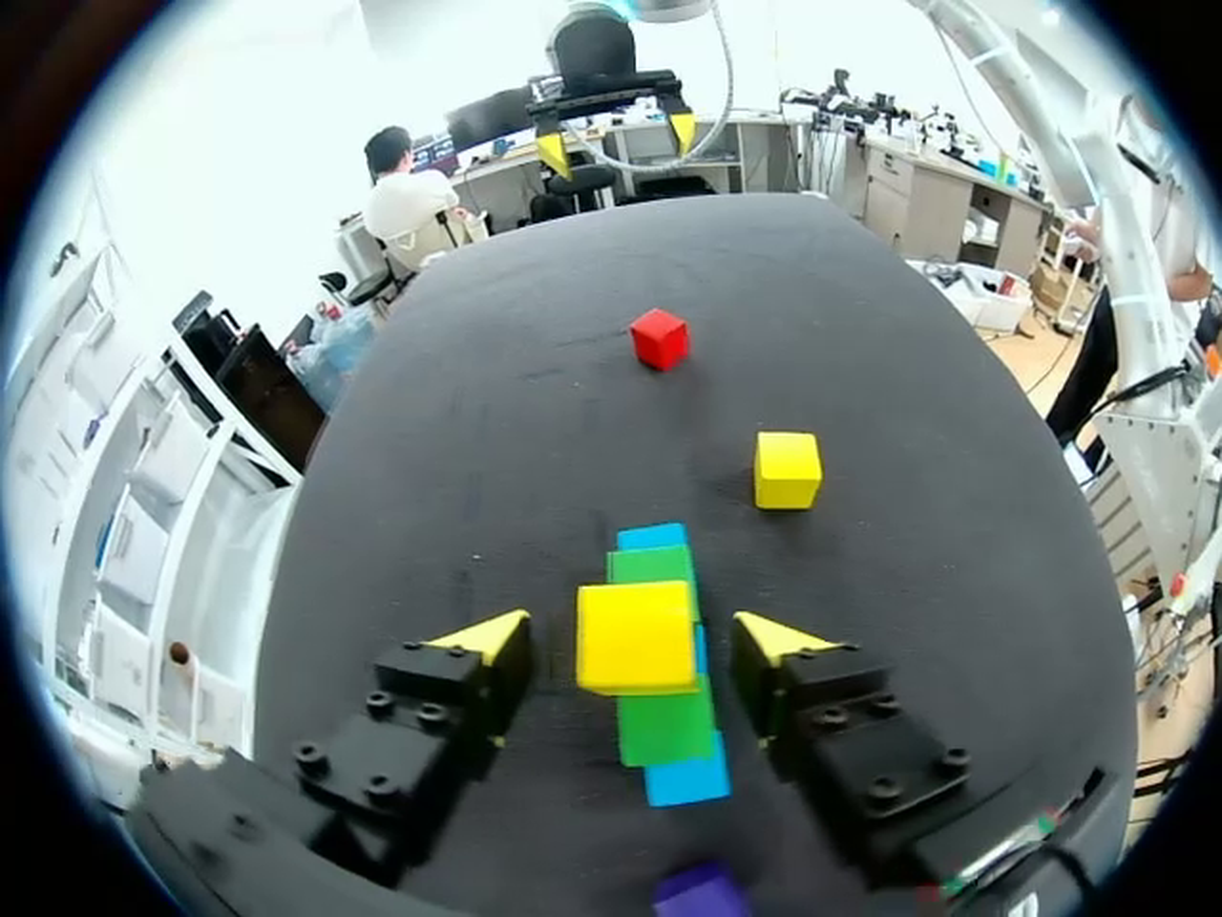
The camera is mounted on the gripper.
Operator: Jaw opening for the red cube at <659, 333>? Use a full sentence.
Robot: To grasp the red cube at <659, 333>, the gripper must open about 4.1 cm.
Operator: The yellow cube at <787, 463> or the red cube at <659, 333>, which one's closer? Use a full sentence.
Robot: Of the two, the red cube at <659, 333> and the yellow cube at <787, 463>, the one nearest the camera is the yellow cube.
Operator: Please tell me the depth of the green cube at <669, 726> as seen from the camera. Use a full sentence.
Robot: Along the camera's viewing axis, the green cube at <669, 726> is 10.9 cm out.
